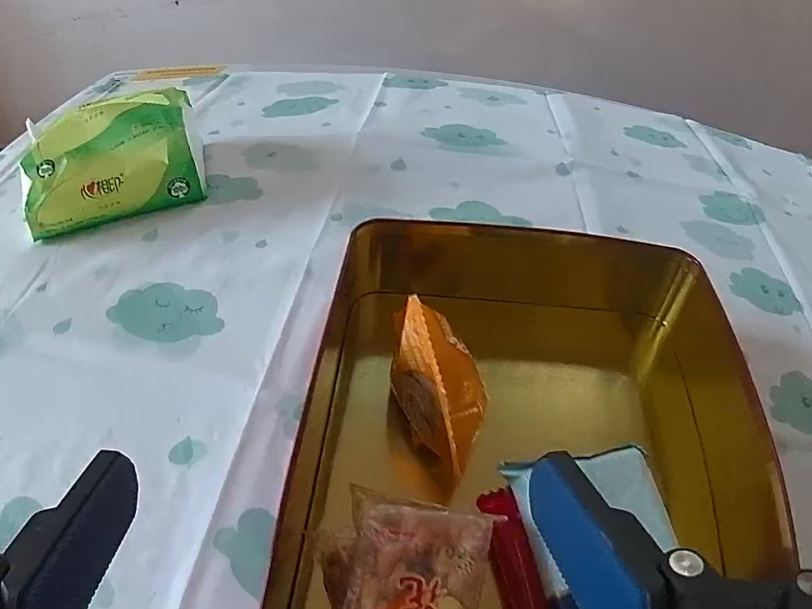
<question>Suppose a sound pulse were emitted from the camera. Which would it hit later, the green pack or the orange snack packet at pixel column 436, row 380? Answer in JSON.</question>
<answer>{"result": "the green pack"}</answer>
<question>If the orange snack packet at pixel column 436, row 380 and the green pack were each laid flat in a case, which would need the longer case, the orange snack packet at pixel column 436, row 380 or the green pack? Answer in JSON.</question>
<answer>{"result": "the green pack"}</answer>
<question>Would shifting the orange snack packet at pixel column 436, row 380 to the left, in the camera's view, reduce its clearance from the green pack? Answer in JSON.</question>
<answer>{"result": "yes"}</answer>
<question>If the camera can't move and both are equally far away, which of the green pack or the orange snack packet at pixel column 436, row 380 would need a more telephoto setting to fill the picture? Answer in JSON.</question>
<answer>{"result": "the orange snack packet"}</answer>
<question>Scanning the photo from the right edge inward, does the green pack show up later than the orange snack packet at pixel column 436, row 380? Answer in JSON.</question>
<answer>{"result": "yes"}</answer>
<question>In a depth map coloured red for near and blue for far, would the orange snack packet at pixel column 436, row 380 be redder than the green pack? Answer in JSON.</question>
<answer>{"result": "yes"}</answer>
